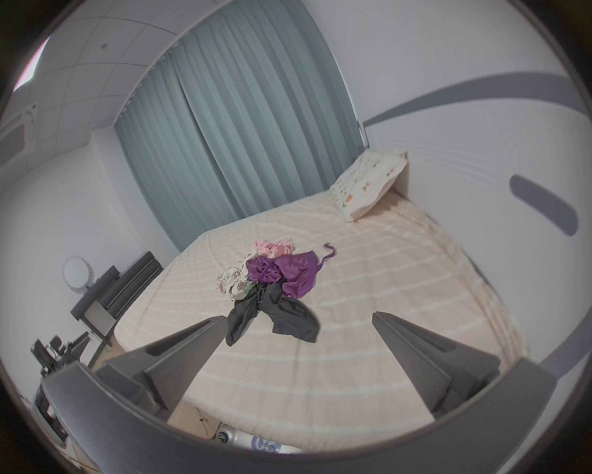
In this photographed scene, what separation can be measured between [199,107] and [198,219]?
152.2 cm

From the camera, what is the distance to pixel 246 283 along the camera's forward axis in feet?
1.793

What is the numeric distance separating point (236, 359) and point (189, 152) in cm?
220.5

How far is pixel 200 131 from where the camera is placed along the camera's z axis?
149.3 cm

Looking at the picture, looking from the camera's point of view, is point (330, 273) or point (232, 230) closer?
point (330, 273)

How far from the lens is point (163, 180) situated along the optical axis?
1887mm

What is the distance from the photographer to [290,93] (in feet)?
3.906

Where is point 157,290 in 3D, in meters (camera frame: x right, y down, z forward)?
(-1.050, 0.406, 0.944)

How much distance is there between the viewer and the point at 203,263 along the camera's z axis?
1021 mm

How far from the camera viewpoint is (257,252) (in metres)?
0.620

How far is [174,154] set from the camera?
1.653 m

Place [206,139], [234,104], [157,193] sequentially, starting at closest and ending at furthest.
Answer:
1. [234,104]
2. [206,139]
3. [157,193]

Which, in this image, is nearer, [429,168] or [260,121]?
[429,168]

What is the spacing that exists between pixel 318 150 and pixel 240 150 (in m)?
0.824

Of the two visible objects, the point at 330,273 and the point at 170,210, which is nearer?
the point at 330,273

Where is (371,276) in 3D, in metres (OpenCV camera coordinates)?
(0.230, 0.119, 0.450)

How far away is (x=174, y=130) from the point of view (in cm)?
147.5

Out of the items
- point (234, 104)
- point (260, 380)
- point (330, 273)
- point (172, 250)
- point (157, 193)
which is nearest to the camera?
point (260, 380)

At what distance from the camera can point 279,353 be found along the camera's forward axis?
0.352 m

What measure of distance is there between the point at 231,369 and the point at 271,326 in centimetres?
17.1

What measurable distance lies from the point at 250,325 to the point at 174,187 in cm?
242.3

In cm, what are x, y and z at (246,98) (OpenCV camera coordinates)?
(-48.8, -138.4, 124.7)

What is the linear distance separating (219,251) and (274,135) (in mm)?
1213
